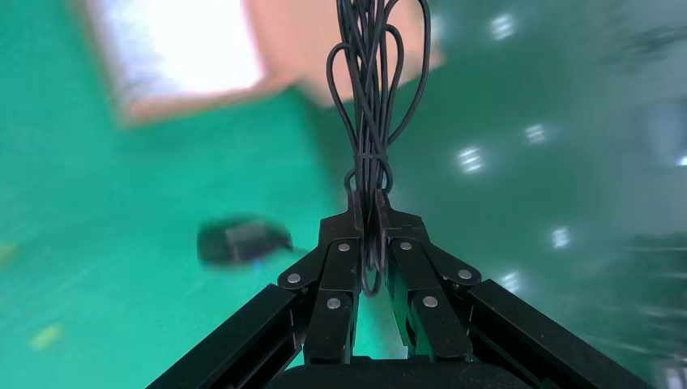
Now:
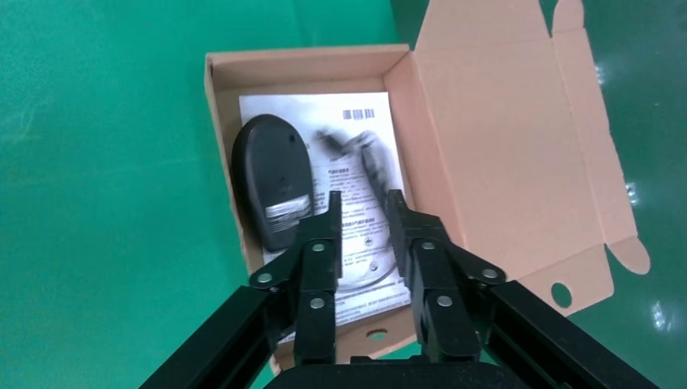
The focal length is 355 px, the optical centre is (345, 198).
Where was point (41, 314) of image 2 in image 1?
out of view
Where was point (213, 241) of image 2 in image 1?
[58, 19]
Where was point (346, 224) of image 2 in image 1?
[186, 23]
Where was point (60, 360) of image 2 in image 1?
out of view
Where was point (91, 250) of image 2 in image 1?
out of view
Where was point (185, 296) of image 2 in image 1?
[36, 58]
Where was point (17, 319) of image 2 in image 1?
out of view
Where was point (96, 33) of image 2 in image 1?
out of view
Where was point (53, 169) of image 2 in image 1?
out of view
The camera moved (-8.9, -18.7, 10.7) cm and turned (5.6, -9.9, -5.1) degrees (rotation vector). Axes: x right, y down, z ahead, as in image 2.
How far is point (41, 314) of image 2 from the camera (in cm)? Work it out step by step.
Match in image 1: out of view, so can't triangulate
Estimated depth ~ 22.5 cm
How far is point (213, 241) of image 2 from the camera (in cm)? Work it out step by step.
Match in image 1: (58, 19)
Lens distortion: small
Corrected for the turn = (58, 19) rotated by (-5.6, 9.9, 5.1) degrees = (169, 58)
Disparity in y = 58 - 241 = -183 px
Pixels from centre = 58 - 198 = -140 px
Depth = (focal length * move down - pixels from centre * move ahead) / disparity = (355 * (-18.7) - (-140) * 10.7) / (-183) = (-6638.5 - (-1498)) / (-183) = -5140.5 / (-183) = 28.1 cm
